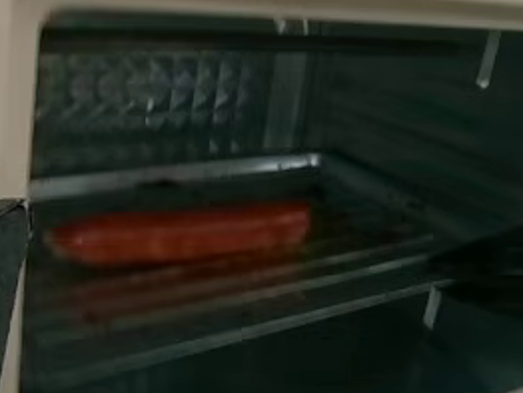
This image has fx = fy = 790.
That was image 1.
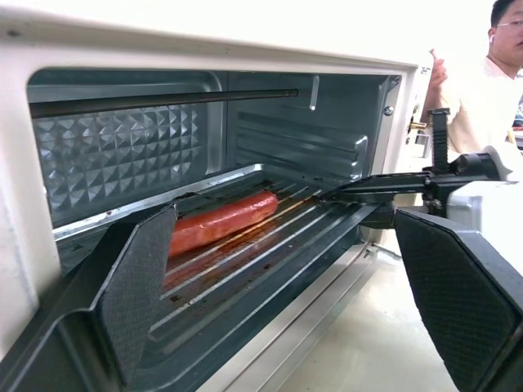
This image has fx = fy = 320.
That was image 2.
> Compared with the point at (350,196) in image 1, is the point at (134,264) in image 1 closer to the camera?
yes
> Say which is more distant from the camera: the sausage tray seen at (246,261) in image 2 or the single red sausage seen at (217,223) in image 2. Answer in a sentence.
Checking the sausage tray seen at (246,261) in image 2 against the single red sausage seen at (217,223) in image 2, the farther from the camera turns out to be the single red sausage.
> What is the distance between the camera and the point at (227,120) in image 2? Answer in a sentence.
From the lens, the point at (227,120) in image 2 is about 39.3 cm away.
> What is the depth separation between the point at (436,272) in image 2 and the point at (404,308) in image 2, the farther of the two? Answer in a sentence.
The difference in camera distance, the point at (404,308) in image 2 minus the point at (436,272) in image 2, is 23.9 cm.
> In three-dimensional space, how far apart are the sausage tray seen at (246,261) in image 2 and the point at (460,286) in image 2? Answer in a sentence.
Taking depth into account, the sausage tray seen at (246,261) in image 2 and the point at (460,286) in image 2 are 15.3 cm apart.
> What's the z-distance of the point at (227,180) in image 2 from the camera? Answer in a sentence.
The depth of the point at (227,180) in image 2 is 36.8 cm.
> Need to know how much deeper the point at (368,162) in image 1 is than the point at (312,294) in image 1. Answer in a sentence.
The difference in camera distance, the point at (368,162) in image 1 minus the point at (312,294) in image 1, is 15.9 cm.
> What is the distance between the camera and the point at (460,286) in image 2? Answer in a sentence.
The depth at the point at (460,286) in image 2 is 7.0 cm.
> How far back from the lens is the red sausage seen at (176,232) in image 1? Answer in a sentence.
The image puts the red sausage seen at (176,232) in image 1 at a depth of 35.6 cm.
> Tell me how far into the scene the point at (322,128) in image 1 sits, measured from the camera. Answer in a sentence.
The range from the camera to the point at (322,128) in image 1 is 49.1 cm.
